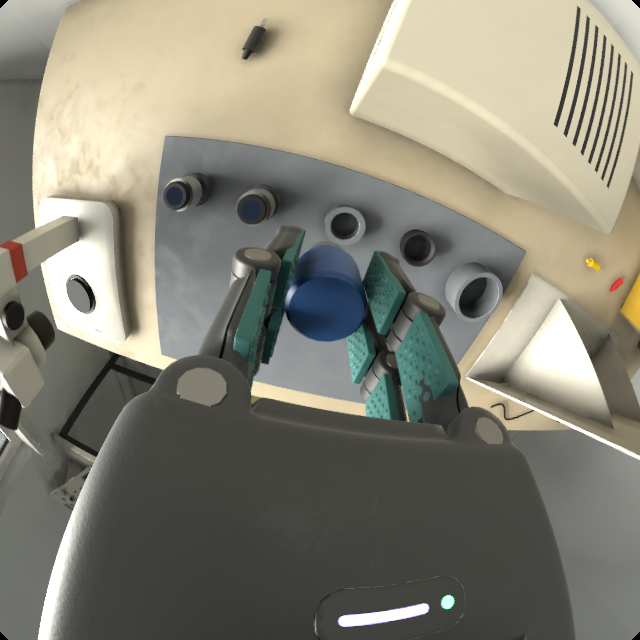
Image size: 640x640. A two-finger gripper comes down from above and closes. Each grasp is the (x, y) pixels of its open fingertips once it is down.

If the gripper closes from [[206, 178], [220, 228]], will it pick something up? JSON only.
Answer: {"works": false, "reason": "slips"}

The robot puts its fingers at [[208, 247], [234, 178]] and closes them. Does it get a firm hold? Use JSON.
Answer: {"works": false, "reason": "misses"}

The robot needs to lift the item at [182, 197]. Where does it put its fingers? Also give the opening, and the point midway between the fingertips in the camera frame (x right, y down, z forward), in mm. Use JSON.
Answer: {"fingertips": [[187, 165], [198, 215]], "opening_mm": 54, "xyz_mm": [-125, -127, 223]}

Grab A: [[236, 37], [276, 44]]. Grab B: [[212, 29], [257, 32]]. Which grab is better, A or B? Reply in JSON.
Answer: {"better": "A", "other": "finger_hits_object"}

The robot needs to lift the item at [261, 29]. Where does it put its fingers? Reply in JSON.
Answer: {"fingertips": [[240, 36], [272, 43]]}

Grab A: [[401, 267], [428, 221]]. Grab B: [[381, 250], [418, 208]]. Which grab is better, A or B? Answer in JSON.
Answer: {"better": "A", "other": "slips"}

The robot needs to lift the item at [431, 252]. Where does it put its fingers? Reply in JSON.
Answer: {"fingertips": [[396, 264], [434, 226]]}

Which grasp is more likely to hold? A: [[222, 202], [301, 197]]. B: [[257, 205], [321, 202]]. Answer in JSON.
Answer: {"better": "A", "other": "finger_hits_object"}

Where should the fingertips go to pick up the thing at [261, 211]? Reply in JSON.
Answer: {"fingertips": [[246, 180], [277, 225]]}

